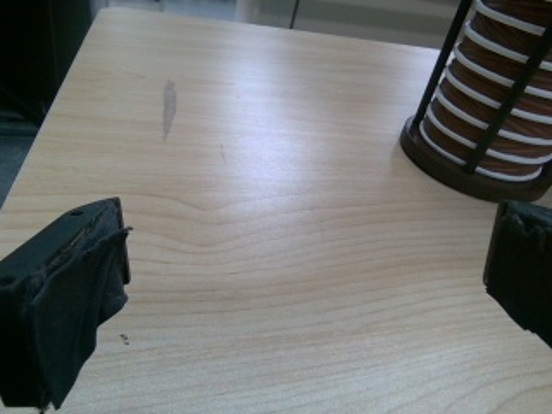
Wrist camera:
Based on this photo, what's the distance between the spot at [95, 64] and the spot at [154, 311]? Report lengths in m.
0.24m

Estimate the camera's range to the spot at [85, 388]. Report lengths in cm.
12cm

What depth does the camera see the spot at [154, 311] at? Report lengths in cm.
14cm

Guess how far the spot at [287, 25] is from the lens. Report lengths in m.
1.56m

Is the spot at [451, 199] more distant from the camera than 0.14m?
yes

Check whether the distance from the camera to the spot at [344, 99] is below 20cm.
no

